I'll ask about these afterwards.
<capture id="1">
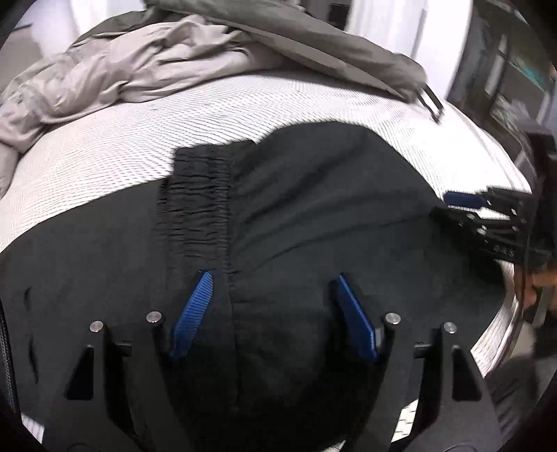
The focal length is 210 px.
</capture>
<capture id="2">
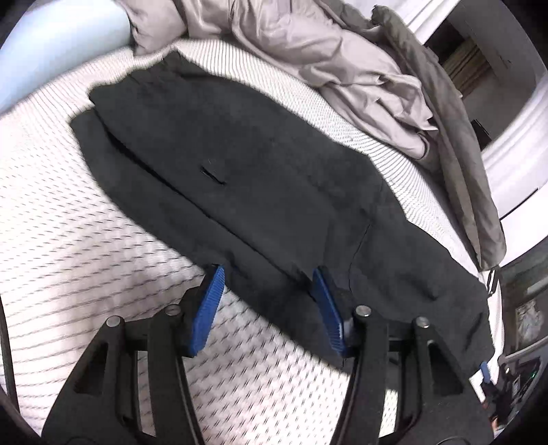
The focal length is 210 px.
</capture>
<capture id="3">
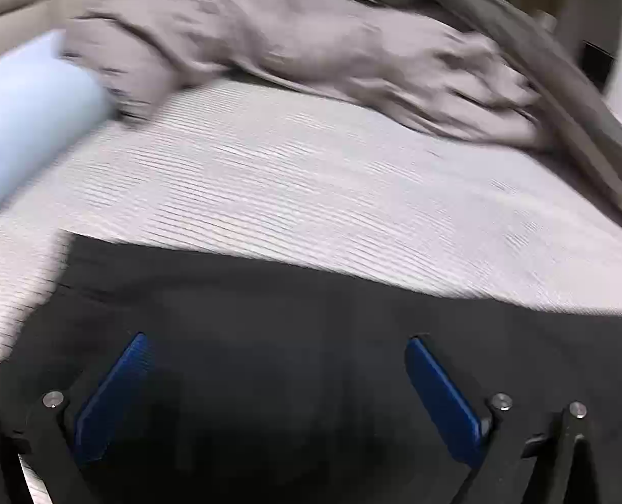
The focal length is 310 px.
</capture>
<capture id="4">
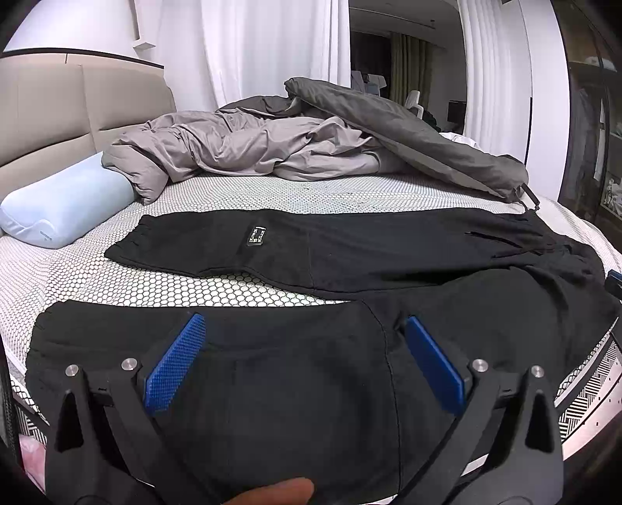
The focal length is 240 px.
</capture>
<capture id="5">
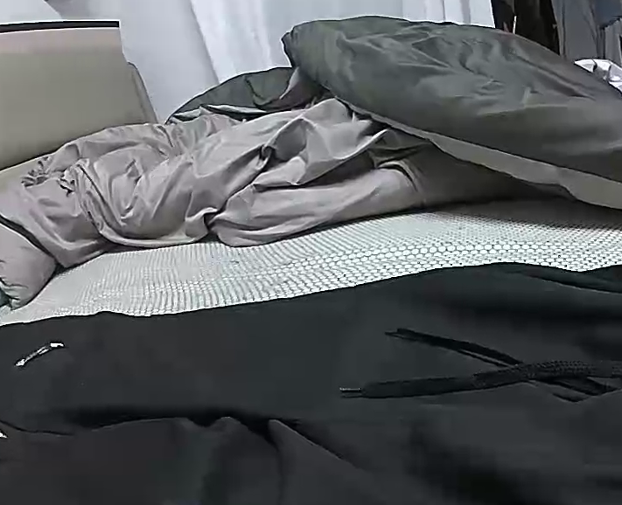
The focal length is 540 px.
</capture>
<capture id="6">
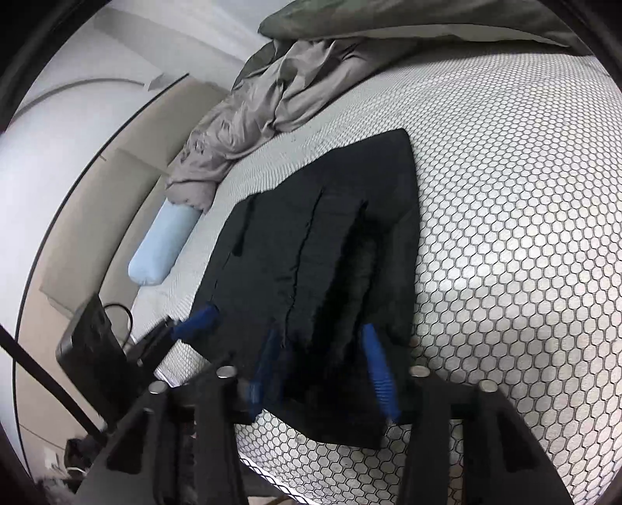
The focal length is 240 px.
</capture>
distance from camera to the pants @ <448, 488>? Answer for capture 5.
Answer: 17.8 cm
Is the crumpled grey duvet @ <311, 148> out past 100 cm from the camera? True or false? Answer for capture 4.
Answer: False
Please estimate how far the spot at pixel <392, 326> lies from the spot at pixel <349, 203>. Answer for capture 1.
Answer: 13.2 cm
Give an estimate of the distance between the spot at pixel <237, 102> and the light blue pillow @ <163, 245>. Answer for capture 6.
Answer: 68.1 cm
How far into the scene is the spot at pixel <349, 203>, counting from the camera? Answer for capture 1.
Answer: 18.5 cm
